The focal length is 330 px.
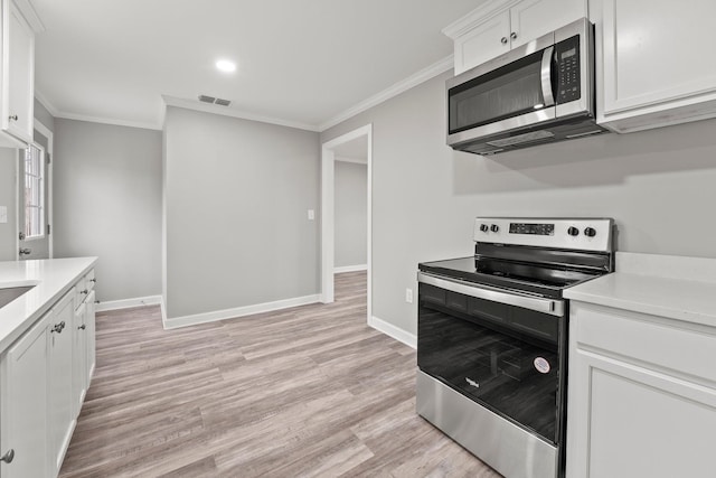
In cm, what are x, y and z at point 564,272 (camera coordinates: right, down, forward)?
(110, 18, 174)

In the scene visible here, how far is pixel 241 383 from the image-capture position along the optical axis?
2.38m

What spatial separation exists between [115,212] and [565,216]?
194 inches

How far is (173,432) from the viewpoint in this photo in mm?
1838

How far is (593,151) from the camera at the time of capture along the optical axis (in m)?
1.79

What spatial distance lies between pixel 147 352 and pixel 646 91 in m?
3.81

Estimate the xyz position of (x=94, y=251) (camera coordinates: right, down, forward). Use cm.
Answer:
(-333, 16, 413)

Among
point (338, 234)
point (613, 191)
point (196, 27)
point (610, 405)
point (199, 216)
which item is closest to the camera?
point (610, 405)

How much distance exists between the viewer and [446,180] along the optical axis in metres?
2.66

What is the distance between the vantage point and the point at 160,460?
5.33 feet

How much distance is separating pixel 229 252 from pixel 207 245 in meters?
0.26

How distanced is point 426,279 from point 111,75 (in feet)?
10.6

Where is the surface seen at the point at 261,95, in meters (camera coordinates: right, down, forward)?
(-1.00, -1.48, 3.37)

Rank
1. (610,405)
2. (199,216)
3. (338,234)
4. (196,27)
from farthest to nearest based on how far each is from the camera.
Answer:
(338,234)
(199,216)
(196,27)
(610,405)

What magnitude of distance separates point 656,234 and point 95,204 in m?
5.40

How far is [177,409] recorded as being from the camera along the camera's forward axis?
6.77 ft

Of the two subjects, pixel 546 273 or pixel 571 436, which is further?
pixel 546 273

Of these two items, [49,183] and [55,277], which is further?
[49,183]

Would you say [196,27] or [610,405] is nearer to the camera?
[610,405]

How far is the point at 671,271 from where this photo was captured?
1502 millimetres

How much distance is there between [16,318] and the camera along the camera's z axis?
3.46ft

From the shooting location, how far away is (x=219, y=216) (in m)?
3.79

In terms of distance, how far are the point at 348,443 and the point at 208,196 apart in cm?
301
